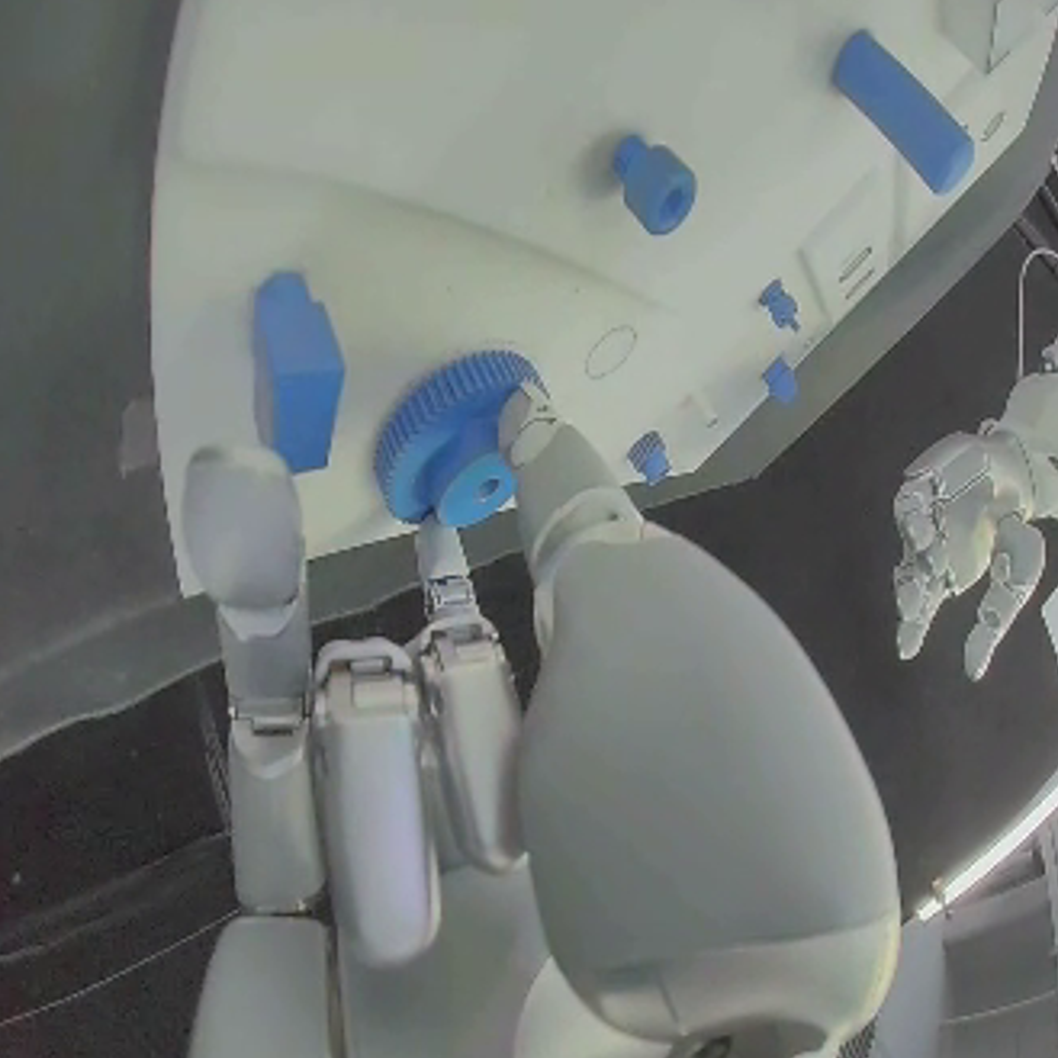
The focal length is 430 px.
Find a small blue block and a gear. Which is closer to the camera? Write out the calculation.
Small blue block: pixel (294, 364), depth ≈ 5.9 cm
Gear: pixel (461, 438), depth ≈ 11.9 cm
Comparison: 5.9 < 11.9
Closer: small blue block
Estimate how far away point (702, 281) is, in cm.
14.1
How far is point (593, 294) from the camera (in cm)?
12.2
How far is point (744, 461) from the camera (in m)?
0.563
